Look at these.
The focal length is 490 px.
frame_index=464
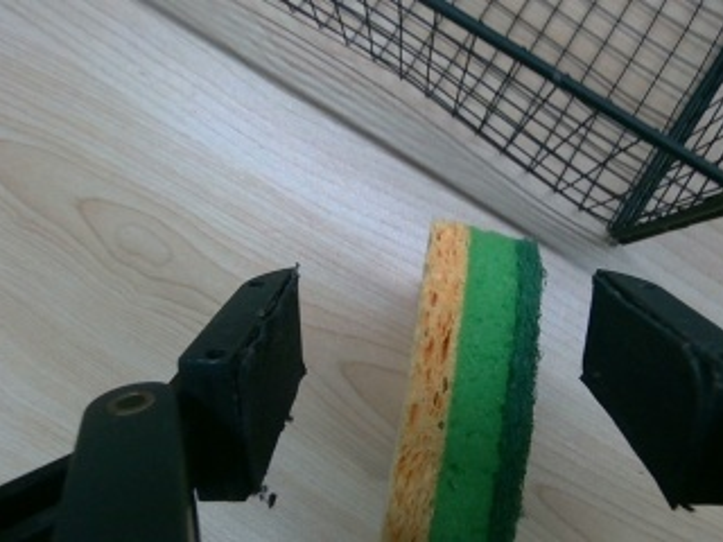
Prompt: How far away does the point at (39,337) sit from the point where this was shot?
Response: 20.7 cm

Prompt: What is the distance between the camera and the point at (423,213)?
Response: 20.0 cm

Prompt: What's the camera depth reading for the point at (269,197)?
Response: 20.5 cm

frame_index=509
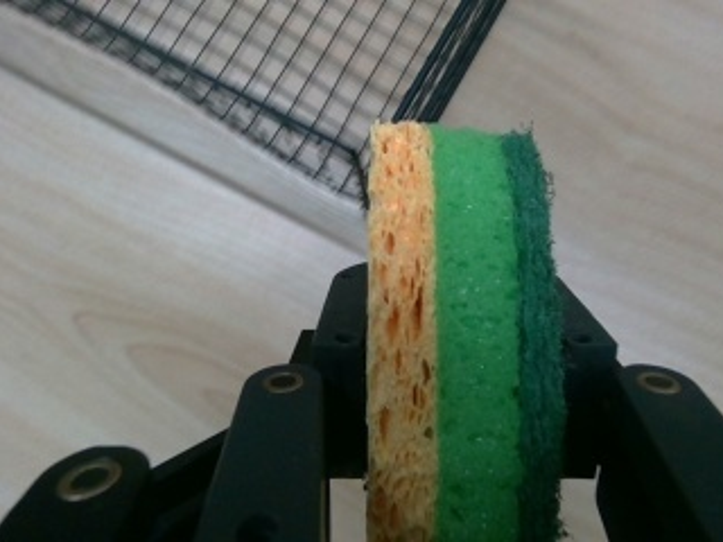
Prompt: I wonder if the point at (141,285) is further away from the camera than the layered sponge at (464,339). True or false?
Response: true

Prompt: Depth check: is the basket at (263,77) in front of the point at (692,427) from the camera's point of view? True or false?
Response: false

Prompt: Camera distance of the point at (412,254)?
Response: 6.7 cm

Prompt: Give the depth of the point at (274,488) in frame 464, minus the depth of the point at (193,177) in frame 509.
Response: -3.4 cm

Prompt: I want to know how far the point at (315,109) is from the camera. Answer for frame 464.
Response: 20.6 cm

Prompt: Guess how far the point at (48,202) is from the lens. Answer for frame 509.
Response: 23.3 cm

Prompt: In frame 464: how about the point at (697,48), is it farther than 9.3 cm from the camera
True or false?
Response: true

